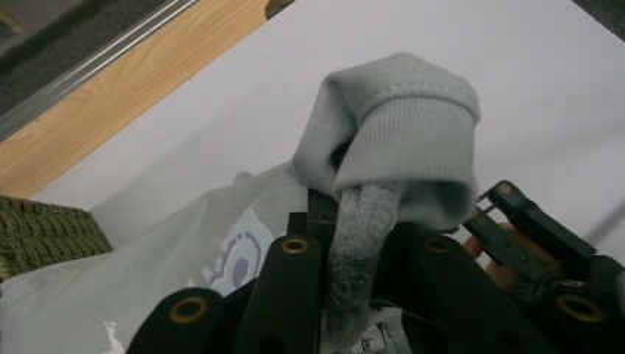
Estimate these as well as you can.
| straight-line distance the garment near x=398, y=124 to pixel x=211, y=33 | 0.401 metres |
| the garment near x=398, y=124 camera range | 0.073 metres |
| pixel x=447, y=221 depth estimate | 0.086 metres |
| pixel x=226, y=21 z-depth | 0.407 metres |
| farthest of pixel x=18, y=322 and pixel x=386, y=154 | pixel x=18, y=322 |
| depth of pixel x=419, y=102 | 0.073 metres |
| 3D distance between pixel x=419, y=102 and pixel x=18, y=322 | 0.272 metres |
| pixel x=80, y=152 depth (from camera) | 0.372 metres |
